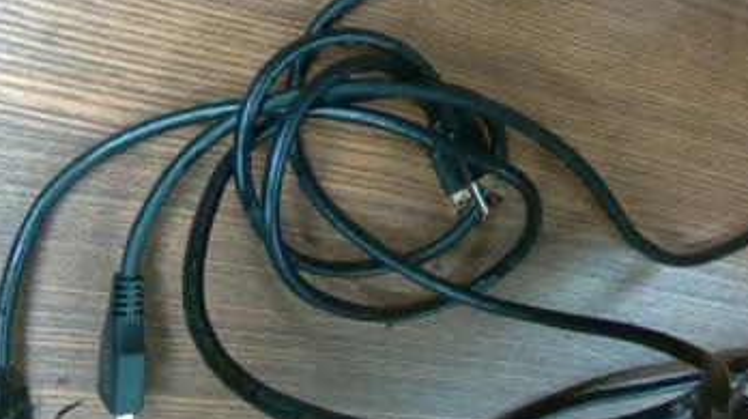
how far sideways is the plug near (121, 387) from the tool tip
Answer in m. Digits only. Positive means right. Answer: -0.079
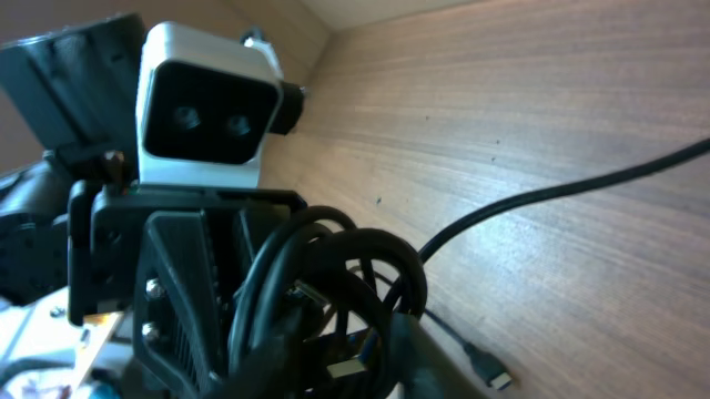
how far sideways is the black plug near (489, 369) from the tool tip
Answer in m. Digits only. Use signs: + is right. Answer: 0.114
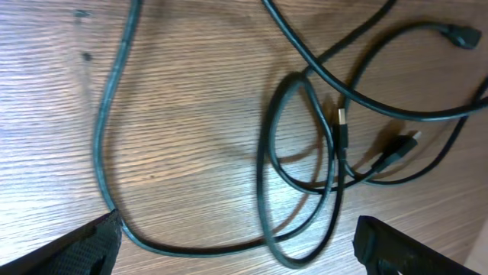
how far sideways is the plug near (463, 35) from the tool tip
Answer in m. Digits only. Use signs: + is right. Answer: 0.186
